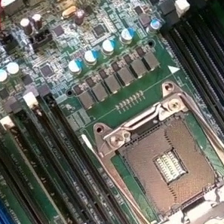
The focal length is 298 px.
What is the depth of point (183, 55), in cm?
20.2
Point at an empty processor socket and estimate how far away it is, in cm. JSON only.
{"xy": [166, 163], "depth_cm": 20.5}
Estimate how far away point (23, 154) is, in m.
0.201
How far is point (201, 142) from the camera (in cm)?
20.6
